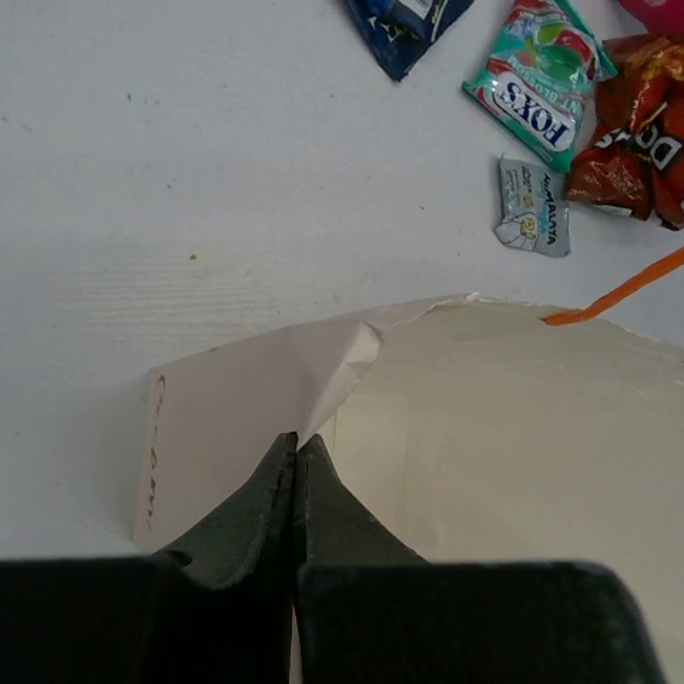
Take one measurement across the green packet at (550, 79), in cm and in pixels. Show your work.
Actual span ≈ 10.3 cm
Opposite edges: (494, 44), (586, 101)
Span in the image = sqrt((586 - 494)^2 + (101 - 44)^2) = 108 px
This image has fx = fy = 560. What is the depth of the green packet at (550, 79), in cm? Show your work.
Depth = focal length * actual span / span in the image = 560 * 10.3 / 108 = 53.4 cm
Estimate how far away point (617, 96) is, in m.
0.55
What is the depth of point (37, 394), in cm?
32.4
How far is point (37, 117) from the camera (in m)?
0.34
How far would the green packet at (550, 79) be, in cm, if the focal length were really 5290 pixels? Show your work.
Depth = focal length * actual span / span in the image = 5290 * 10.3 / 108 = 504.5 cm
